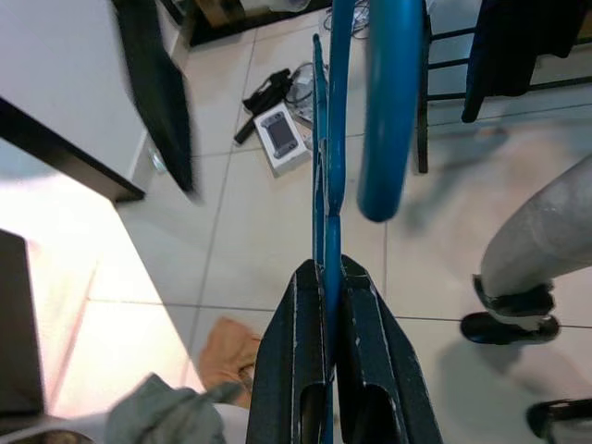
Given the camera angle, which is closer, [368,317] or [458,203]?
[368,317]

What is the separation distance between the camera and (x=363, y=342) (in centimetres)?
7.2

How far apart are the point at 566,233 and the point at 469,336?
0.506 metres

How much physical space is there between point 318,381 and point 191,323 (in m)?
1.044

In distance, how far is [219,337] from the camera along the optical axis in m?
0.965

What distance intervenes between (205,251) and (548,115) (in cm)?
98.0

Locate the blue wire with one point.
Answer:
(328, 139)

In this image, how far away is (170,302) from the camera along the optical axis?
1104 millimetres

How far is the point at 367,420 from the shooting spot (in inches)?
2.68

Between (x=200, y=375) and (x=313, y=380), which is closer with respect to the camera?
(x=313, y=380)

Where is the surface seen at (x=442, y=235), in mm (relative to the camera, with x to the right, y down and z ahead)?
(347, 35, 907)

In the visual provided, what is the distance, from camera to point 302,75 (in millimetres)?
1229

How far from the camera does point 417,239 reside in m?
0.930

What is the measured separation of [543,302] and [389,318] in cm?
52.7

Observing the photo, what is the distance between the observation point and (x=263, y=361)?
7.2 centimetres

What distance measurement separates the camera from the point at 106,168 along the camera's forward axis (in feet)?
3.787

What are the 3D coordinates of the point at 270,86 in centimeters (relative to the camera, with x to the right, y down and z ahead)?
(-9.2, -43.8, 122.7)

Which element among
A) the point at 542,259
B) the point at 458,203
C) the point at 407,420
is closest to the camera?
the point at 407,420
